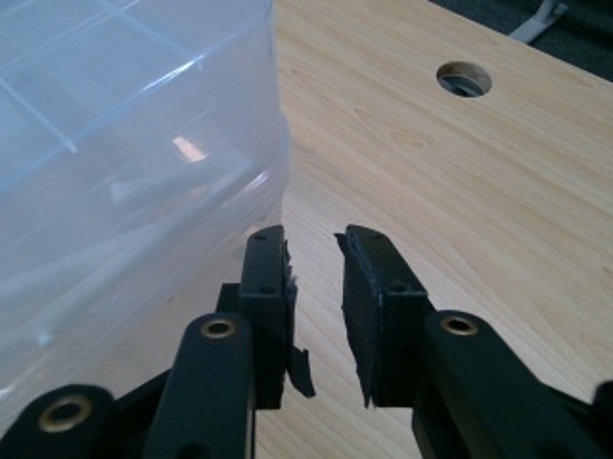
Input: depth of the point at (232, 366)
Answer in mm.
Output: About 60 mm
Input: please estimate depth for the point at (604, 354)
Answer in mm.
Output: About 263 mm
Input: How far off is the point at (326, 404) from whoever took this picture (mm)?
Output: About 238 mm
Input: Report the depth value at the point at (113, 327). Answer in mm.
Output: About 158 mm
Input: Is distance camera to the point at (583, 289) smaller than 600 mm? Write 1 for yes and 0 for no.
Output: 1
